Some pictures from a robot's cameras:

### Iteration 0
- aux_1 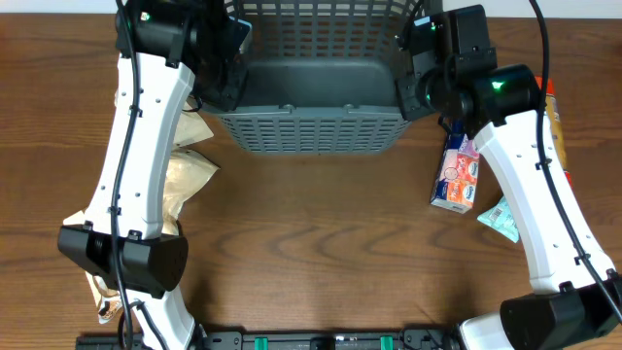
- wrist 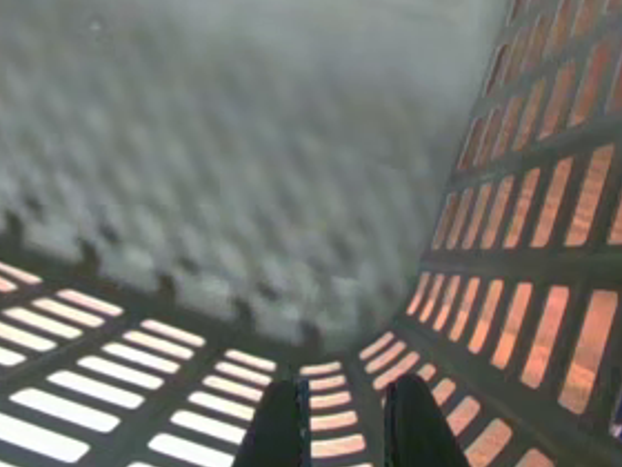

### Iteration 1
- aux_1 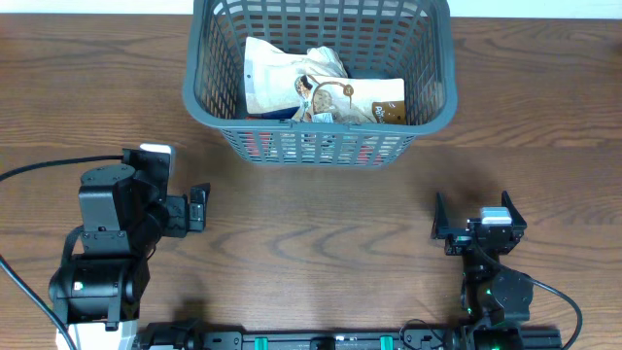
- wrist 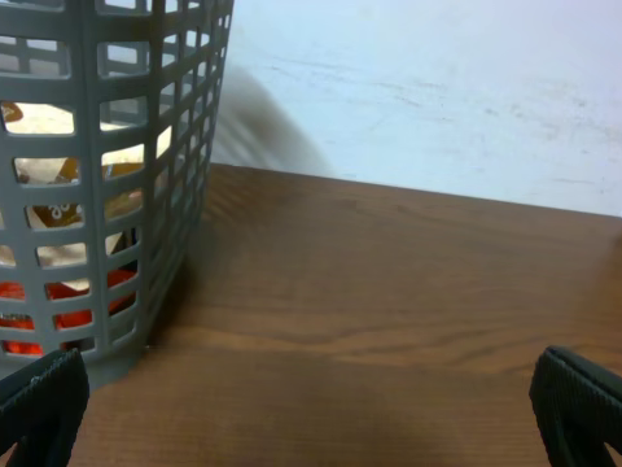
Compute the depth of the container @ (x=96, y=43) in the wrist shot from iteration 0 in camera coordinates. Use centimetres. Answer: 32.8 cm
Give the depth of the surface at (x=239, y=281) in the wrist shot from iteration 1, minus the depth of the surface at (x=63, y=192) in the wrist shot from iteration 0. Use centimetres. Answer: 6.9 cm
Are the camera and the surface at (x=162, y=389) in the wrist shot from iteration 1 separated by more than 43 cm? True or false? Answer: False
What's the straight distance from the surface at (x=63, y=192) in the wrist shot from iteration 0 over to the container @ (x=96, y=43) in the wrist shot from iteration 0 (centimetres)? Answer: 6.9 cm
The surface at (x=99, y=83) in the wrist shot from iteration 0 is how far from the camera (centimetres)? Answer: 32.6 cm
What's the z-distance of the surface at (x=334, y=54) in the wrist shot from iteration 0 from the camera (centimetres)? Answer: 32.5 cm
